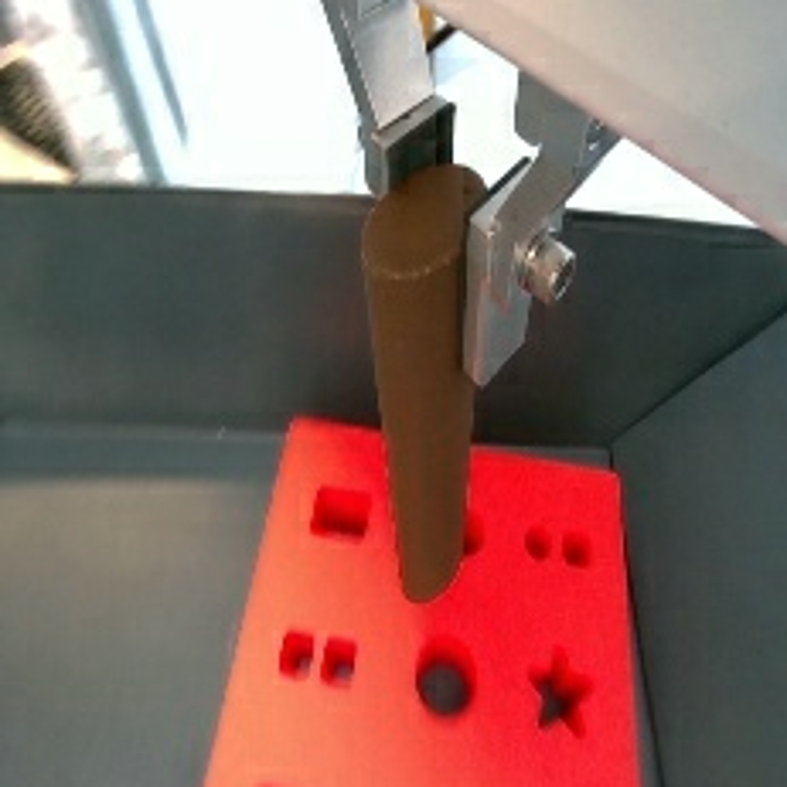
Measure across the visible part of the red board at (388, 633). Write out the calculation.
Real size ≈ 22.9 cm
Endpoints: (243, 633), (628, 633)
Size in pixels = 628 - 243 = 385 px
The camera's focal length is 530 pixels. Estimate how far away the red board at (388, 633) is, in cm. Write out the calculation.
Depth = focal length * real size / size in pixels = 530 * 22.9 / 385 = 31.5 cm
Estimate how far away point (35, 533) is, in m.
0.379
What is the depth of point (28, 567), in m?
0.368
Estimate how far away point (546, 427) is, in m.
0.424
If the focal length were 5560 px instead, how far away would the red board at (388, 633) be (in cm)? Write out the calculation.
Depth = focal length * real size / size in pixels = 5560 * 22.9 / 385 = 330.7 cm
